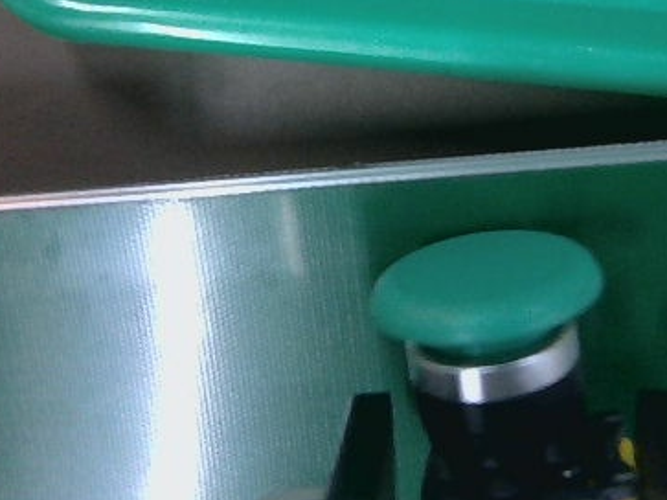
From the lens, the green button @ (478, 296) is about 14.0 cm away.
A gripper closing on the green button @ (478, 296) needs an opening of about 4.0 cm.
